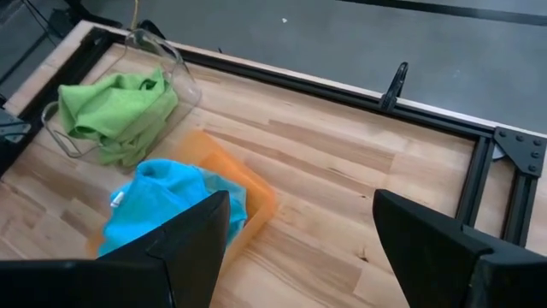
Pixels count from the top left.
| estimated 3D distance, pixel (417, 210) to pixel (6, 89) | 124.8 in |
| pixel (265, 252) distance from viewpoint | 16.6 in |
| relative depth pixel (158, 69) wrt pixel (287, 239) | 7.7 in |
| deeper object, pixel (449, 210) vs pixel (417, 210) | Pixel (449, 210) |
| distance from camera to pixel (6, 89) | 88.2 in |
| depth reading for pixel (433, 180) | 16.3 in |
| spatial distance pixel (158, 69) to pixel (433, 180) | 23.1 in |
